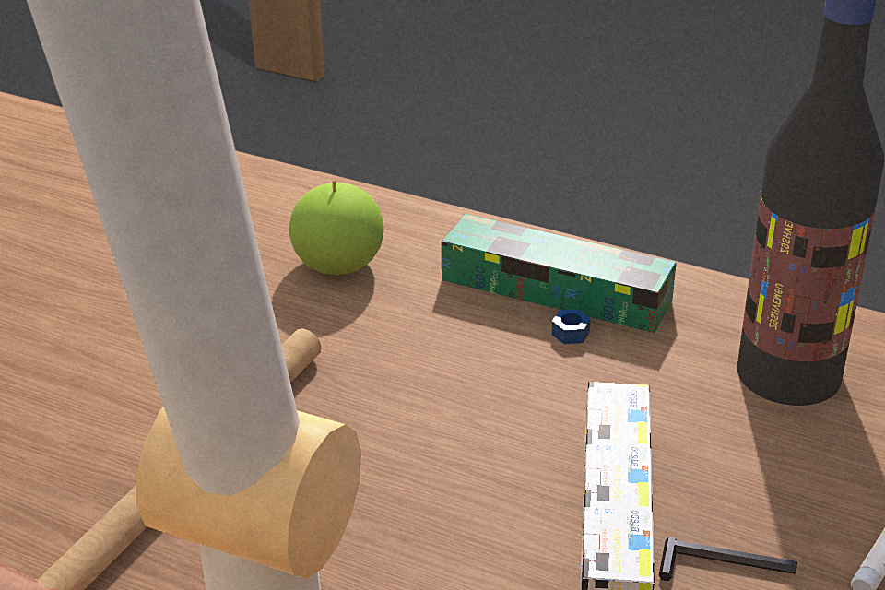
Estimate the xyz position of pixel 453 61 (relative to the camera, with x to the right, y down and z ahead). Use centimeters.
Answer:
(2.7, -58.8, 359.7)

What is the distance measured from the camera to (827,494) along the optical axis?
95.0 centimetres

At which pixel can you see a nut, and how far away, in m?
(571, 326), 1.083 m

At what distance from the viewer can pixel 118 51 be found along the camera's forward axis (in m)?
0.487

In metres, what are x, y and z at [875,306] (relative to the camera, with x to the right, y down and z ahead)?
(0.822, 0.022, 2.717)

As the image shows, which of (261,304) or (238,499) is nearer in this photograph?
(261,304)

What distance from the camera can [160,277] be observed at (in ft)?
1.843

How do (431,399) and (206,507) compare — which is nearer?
(206,507)

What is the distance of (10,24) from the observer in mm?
3803

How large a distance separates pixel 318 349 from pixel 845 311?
0.379 meters

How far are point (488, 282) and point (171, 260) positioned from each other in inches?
23.64

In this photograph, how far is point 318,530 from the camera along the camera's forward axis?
26.93 inches

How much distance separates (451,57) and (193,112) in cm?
314.4

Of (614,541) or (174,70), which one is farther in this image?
(614,541)

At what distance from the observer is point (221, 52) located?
3653 mm

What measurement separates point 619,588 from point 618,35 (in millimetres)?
3017

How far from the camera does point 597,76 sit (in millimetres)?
3523

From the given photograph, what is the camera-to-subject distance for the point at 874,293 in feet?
9.028
